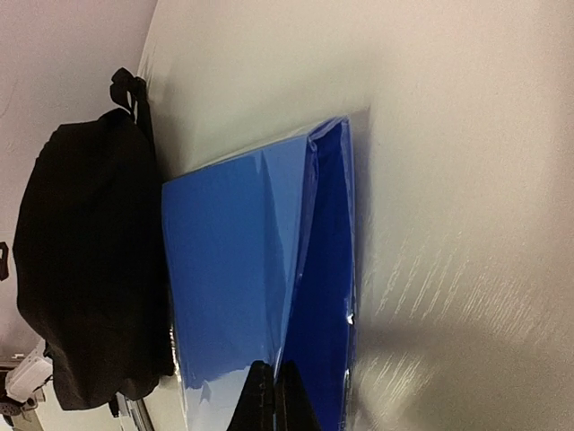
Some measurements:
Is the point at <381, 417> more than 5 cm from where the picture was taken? Yes
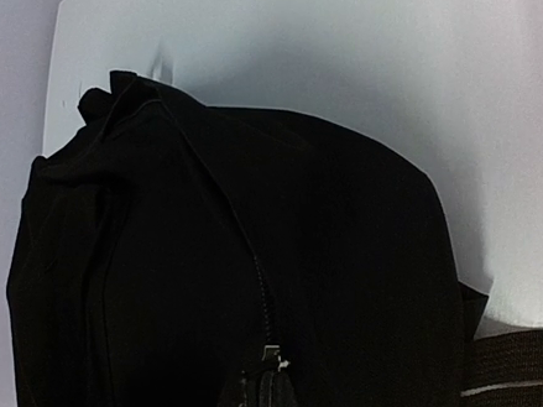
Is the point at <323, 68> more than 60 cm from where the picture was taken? No
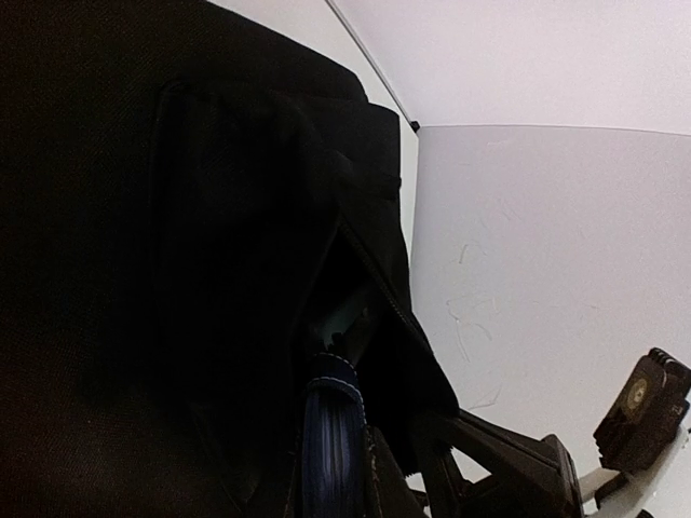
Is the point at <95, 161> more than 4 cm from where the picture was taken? Yes
